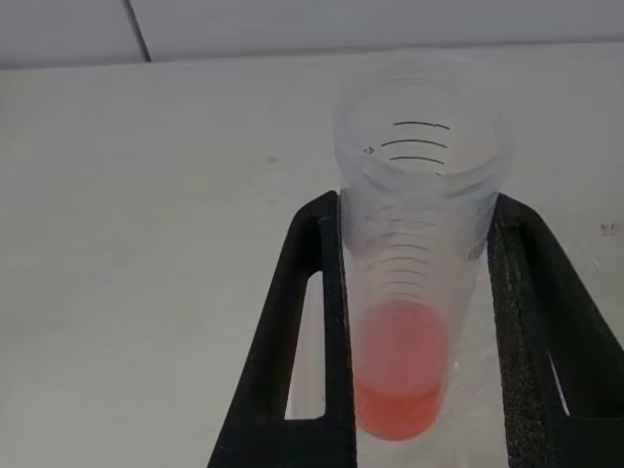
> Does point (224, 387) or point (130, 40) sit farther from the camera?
Point (130, 40)
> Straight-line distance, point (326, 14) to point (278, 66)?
1.6 inches
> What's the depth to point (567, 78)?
13.9 inches
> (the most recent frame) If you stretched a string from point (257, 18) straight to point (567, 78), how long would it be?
6.9 inches
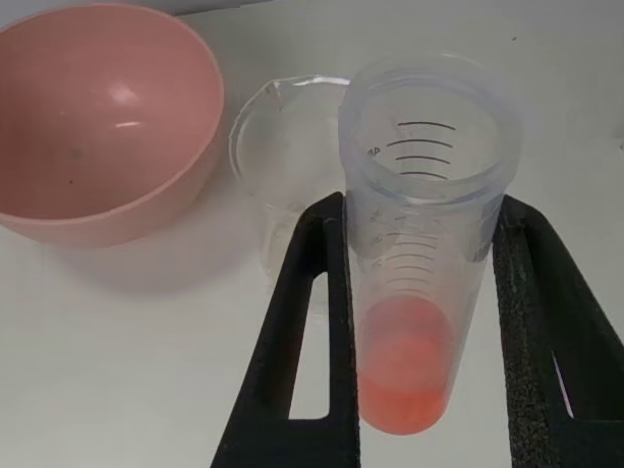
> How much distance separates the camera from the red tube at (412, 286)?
4.8 inches
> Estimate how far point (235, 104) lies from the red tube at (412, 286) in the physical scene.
13.6 inches
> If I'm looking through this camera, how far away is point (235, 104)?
17.6 inches
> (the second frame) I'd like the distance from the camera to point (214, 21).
19.1 inches
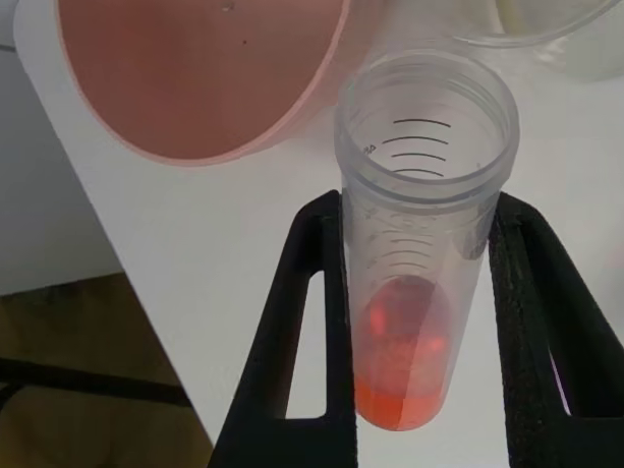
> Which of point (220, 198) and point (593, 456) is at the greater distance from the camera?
Point (220, 198)
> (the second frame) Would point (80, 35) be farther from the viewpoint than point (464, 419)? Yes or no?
Yes
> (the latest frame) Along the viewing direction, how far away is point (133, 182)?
15.7 inches
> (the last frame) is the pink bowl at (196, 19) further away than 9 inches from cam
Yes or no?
Yes
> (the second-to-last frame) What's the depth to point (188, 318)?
14.8 inches
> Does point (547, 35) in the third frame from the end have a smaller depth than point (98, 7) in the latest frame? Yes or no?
No
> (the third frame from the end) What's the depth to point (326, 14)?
14.2 inches
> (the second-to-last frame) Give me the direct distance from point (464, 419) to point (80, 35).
12.2 inches
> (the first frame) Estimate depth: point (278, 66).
14.9 inches
